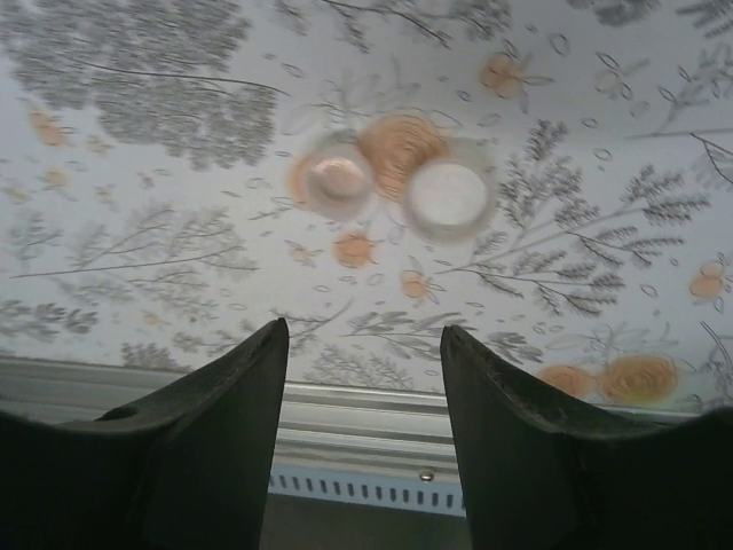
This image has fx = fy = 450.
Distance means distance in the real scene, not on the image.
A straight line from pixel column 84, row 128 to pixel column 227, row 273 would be 0.100 m long.
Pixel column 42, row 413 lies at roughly 0.367 m from the camera.
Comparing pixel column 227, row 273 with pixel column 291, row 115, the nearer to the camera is pixel column 291, row 115.
